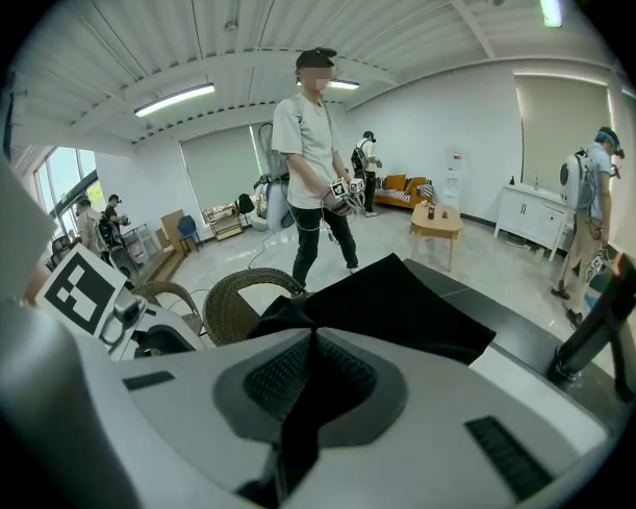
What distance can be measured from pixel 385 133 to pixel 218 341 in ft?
14.956

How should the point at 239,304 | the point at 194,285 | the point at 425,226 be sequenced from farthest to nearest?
the point at 194,285 → the point at 425,226 → the point at 239,304

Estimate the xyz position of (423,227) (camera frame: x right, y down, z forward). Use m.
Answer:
(0.976, -0.248, 1.285)

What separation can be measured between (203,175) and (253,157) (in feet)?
4.372

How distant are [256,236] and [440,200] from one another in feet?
12.907

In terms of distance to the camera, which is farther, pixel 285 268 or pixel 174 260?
pixel 174 260

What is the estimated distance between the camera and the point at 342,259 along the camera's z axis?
1.880 m

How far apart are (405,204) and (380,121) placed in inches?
89.15

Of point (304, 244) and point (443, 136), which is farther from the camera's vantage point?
point (443, 136)

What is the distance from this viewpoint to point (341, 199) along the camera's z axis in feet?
2.433

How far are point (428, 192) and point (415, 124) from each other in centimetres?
147.7

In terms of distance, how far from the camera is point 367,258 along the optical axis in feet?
5.946

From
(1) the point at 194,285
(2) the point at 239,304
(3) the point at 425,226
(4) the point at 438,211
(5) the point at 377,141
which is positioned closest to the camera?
(2) the point at 239,304

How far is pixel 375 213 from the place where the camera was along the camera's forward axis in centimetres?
307.5

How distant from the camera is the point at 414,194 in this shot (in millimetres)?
2569

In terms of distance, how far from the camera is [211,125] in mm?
2587

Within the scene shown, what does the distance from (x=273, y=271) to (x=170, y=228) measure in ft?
12.895

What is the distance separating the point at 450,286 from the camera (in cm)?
27.0

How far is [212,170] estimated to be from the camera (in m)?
3.119

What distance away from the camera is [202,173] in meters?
3.025

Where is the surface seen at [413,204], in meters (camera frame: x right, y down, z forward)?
(1.839, -0.951, 2.655)

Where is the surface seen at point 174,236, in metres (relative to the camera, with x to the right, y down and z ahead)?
(-3.457, -0.413, 2.951)

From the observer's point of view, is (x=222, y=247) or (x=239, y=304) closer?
(x=239, y=304)
